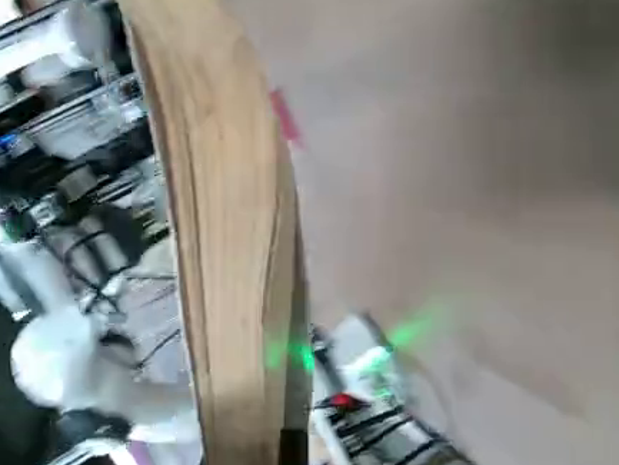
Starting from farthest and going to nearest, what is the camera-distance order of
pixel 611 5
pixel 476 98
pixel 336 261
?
pixel 336 261
pixel 476 98
pixel 611 5

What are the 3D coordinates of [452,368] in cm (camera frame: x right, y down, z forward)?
(23.4, 22.4, 90.6)

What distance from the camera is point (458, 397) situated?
95.1cm

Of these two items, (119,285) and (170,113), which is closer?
(170,113)

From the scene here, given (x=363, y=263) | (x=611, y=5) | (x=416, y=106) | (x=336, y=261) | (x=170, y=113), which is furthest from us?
(x=336, y=261)

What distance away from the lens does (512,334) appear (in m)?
0.67

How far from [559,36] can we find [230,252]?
0.38 metres

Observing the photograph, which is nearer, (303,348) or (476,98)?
(303,348)

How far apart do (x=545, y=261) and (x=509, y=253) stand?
5.2 cm

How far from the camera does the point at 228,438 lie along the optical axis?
4.47 inches

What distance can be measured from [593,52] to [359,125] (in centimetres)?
40.1

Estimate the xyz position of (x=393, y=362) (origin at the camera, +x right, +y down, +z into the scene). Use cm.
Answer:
(18.1, 28.1, 118.7)

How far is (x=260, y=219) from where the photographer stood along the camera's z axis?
116 mm

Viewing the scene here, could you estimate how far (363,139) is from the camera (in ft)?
2.54

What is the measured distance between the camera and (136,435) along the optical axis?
0.97m

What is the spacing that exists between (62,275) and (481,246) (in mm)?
487

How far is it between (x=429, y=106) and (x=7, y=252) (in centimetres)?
48.1

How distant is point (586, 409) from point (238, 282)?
0.62 meters

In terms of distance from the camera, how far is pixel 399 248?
850 millimetres

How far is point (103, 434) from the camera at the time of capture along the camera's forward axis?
876 millimetres

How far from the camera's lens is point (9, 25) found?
139.0 centimetres

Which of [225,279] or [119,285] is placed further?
[119,285]

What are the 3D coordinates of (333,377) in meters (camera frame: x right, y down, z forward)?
(0.052, 0.311, 1.180)
